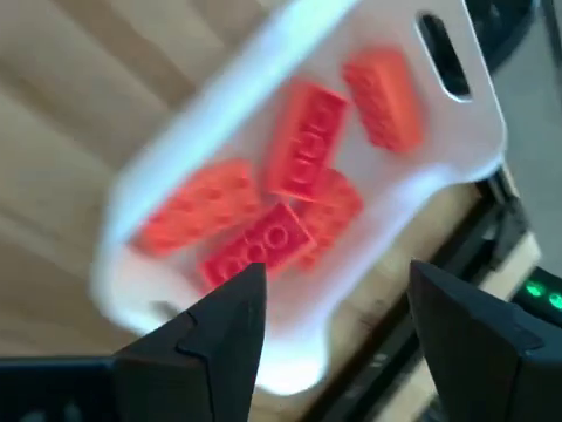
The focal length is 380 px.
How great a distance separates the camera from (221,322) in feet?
0.228

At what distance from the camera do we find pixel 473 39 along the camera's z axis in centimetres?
17.7

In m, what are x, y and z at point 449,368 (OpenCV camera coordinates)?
(0.037, 0.034, 0.080)

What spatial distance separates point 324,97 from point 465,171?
3.73 inches

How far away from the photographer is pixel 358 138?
9.71 inches

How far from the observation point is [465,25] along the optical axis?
0.175 m

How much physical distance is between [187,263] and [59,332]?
0.081 m

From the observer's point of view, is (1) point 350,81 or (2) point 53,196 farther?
(1) point 350,81

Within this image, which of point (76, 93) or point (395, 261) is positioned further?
point (395, 261)

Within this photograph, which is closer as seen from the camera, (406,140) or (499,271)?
(406,140)

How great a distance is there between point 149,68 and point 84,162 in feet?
0.186

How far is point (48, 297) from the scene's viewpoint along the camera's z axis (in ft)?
0.690

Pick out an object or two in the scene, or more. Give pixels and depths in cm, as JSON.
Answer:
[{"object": "red blocks", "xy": [272, 237], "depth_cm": 22.9}]

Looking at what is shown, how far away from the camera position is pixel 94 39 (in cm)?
17.7

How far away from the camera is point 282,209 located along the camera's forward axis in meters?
0.228

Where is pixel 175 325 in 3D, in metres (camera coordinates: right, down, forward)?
(-0.019, 0.020, 0.069)

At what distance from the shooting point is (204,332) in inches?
2.60

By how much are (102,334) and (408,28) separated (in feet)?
0.830
